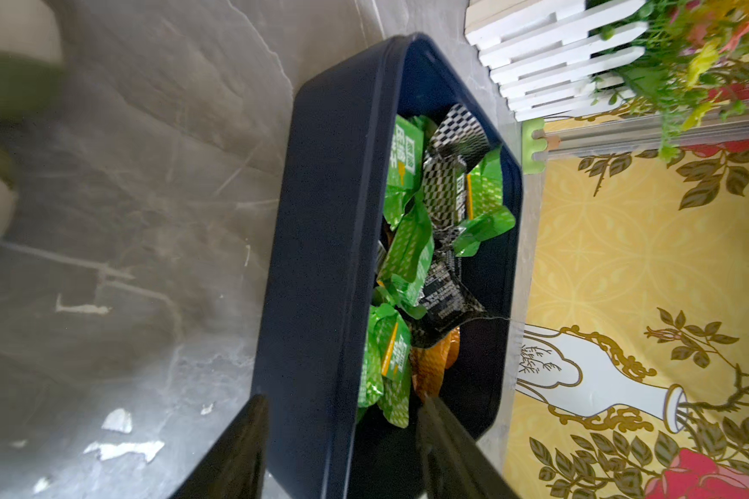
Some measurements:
Should you shift left or right to be lined up with the green packet @ 407,138?
right
The distance from the gripper fingertips to the dark blue storage box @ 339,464 is what, in millimetres? Leave out the unit.
20
how far is the green packet @ 407,138 in front of gripper along the direction its pointing
Report lengths in millimetres. Leave out the unit.
98
wrist camera vertical offset from the tool axis to the green packet @ 407,138
Report lengths in millimetres. Leave out the unit. Use signs: + is up.
69
